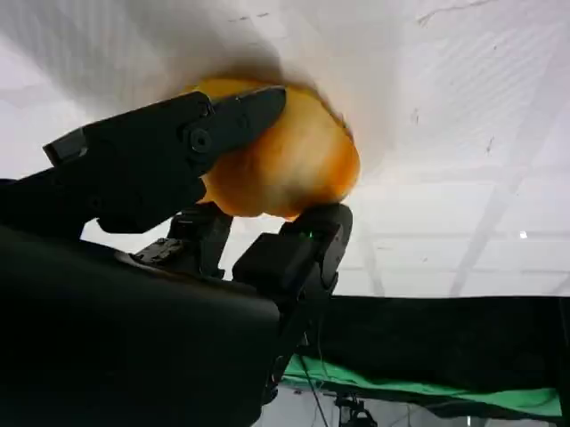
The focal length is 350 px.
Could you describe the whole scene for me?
Black robotic fingers reach in from the left and hold a rounded, golden-orange item that looks like a bread roll, over a pale, whitish surface with faint lines and marks. Along the bottom there is a dark area with a strip of green and some thin cables.
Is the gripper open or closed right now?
Partly closed, around an object
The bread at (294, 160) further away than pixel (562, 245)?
no
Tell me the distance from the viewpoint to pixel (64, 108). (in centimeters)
17.5 centimeters
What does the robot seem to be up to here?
Grasping an object
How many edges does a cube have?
Twelve
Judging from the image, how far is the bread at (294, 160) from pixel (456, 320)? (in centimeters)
67.6 centimeters
